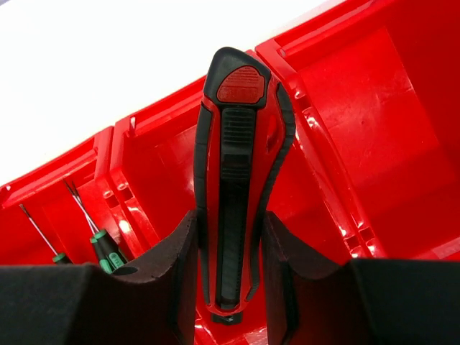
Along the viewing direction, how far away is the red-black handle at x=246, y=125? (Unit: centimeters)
That's 10.5 cm.
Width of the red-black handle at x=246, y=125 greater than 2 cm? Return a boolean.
True
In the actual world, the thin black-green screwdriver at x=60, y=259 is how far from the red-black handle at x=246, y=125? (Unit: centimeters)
21.6 cm
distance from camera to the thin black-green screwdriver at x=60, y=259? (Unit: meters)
Close to 0.233 m.
